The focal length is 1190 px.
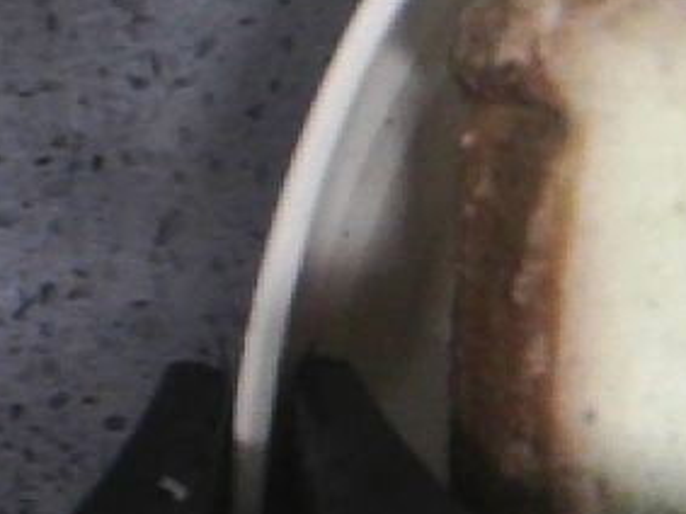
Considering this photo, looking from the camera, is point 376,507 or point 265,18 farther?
point 265,18

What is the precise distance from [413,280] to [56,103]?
4.4 centimetres

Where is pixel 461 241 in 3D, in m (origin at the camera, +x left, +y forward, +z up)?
(-0.012, 0.119, 0.002)

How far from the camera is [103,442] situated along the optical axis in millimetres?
133

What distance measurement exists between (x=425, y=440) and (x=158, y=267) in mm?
35

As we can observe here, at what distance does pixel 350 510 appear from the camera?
9.0cm

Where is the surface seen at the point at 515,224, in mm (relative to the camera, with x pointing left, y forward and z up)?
(-15, 106, 3)

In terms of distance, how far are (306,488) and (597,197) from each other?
0.033m

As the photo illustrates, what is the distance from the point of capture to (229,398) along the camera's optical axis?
11.4cm

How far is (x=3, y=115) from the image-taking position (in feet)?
0.412

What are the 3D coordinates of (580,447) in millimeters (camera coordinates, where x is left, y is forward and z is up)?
(-20, 103, -16)

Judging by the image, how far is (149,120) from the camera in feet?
0.431

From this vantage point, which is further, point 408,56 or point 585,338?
point 408,56

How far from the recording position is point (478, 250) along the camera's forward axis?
0.114 metres

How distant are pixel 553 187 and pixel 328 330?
3.5cm

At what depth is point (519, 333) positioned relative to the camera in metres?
0.105

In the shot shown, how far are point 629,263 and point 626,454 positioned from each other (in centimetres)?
1.6

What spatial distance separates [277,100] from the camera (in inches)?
5.37

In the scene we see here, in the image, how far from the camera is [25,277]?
12.8 cm
